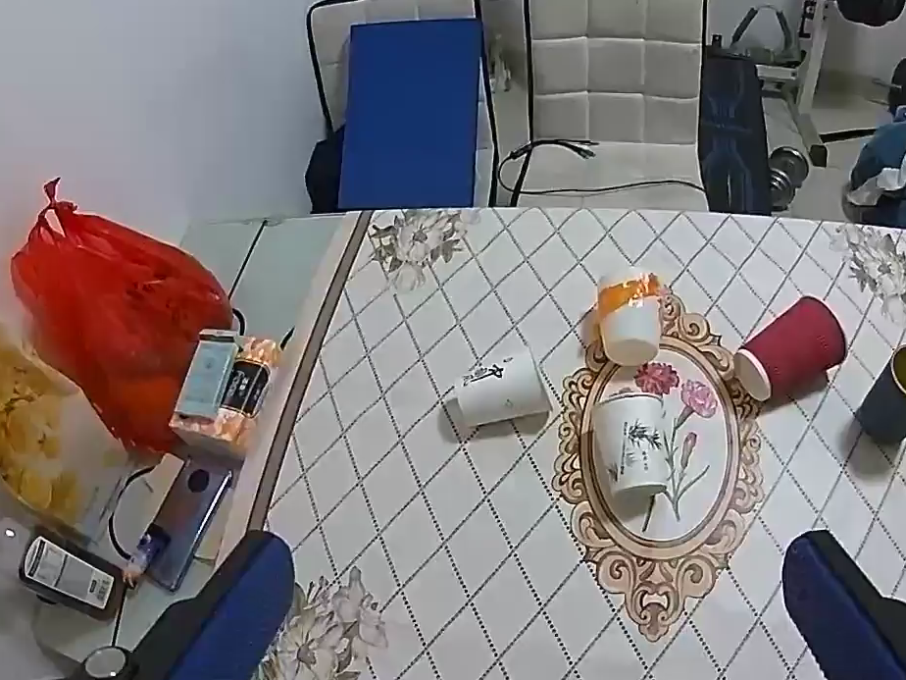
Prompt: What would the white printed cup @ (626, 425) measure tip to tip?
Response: ~96 mm.

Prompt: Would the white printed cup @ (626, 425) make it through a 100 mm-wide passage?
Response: Yes.

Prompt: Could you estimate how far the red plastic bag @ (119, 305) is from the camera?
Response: ~584 mm.

